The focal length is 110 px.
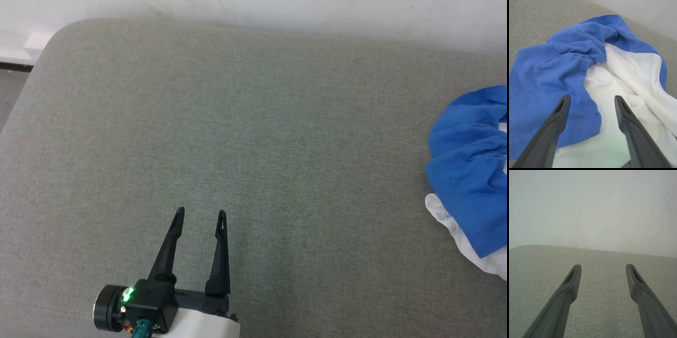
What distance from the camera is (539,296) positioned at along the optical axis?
265 mm

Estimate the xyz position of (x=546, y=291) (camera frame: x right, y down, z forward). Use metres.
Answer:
(-0.105, 0.086, 0.277)

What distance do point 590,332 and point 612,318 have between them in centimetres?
4.5

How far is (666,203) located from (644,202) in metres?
0.104

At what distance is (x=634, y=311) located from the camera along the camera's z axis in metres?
0.230

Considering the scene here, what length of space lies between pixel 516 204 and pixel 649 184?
646mm

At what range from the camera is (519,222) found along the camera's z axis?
649mm

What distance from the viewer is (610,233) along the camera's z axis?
1.983 feet

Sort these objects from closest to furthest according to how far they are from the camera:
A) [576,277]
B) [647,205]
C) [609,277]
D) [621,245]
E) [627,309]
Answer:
[576,277] < [627,309] < [609,277] < [647,205] < [621,245]

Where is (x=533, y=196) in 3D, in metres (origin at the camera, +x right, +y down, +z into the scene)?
(-0.282, -0.276, 0.571)

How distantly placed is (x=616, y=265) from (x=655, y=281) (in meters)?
0.125

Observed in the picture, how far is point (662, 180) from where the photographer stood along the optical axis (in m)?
0.450

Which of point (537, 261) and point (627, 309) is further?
point (537, 261)

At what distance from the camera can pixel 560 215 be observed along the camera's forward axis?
599 millimetres

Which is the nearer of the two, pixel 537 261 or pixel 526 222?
pixel 537 261

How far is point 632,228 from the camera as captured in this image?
22.53 inches

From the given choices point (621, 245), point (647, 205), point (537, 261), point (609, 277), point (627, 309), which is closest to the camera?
point (627, 309)

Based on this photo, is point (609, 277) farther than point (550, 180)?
No

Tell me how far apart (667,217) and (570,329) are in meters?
0.595

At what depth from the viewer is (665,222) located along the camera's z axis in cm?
53.0

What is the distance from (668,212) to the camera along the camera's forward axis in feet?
1.665

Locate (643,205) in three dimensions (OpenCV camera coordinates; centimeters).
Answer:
(23.6, -23.1, 51.1)

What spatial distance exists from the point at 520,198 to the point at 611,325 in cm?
67.2
